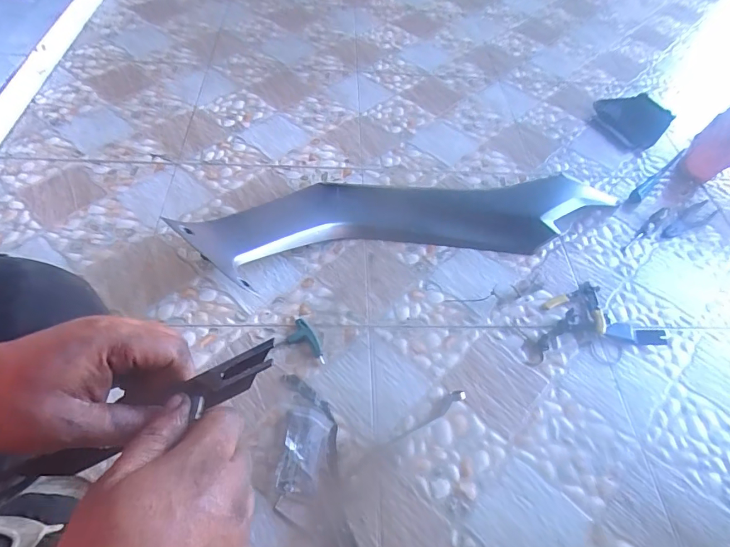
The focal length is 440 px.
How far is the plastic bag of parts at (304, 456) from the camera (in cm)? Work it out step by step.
Edge pixels: (313, 408), (295, 493)
Physical span ≈ 12.1 cm
Span in the image = √((313 − 295)² + (493 − 408)²) = 87 px
Distance from the camera = focal length × physical span / span in the image = 440 × 12.1 / 87 = 61.2 cm
